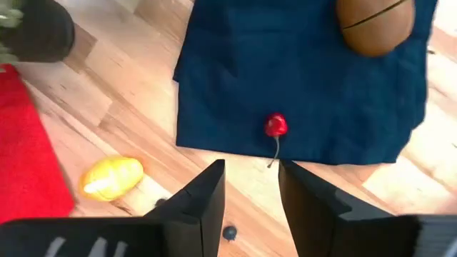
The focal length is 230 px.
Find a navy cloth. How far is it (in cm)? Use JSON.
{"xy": [268, 61], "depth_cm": 21.2}
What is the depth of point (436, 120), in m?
0.21
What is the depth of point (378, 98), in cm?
21.0
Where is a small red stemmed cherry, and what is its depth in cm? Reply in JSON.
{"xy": [276, 128], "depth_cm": 21.4}
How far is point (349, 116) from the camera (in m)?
0.22
